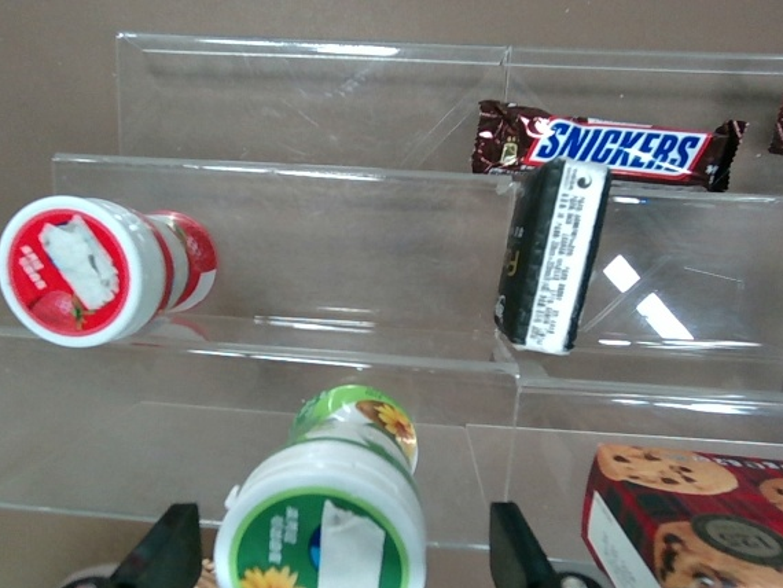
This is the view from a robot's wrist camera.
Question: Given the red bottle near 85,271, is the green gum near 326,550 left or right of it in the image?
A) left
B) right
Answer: B) right

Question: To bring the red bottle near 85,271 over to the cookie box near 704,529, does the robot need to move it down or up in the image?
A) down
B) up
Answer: A) down

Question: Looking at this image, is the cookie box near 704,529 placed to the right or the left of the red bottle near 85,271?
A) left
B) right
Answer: B) right

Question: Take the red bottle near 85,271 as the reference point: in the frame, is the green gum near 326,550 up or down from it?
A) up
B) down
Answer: B) down

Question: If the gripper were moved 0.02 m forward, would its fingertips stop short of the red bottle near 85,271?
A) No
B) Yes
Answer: B) Yes

